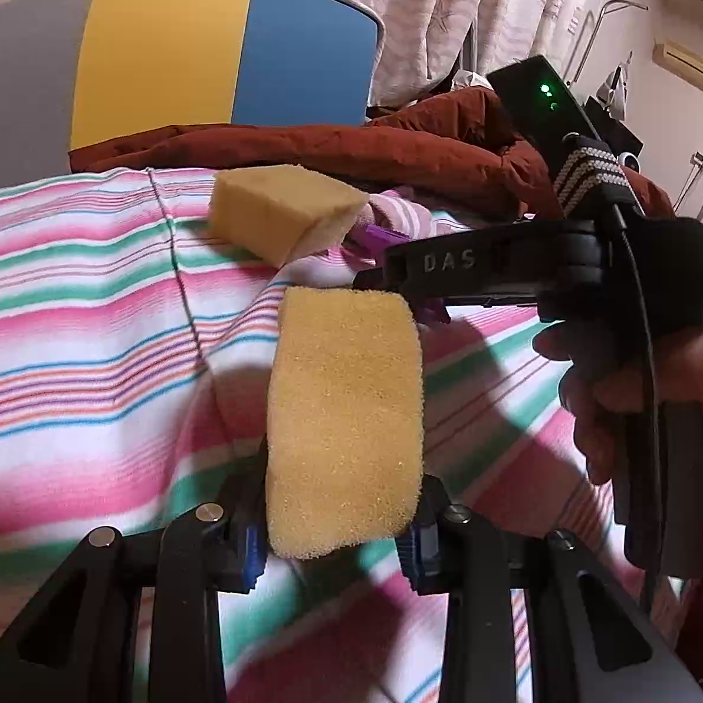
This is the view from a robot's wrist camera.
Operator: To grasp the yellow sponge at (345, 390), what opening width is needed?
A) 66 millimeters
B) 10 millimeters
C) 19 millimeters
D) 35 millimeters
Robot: D
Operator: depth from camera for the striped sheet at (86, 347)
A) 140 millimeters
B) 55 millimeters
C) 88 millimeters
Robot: A
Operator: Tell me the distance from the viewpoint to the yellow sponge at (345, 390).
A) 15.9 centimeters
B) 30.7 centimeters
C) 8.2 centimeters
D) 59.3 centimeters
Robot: C
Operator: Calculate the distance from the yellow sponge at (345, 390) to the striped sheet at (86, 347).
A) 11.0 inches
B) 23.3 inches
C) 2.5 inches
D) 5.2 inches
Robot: D
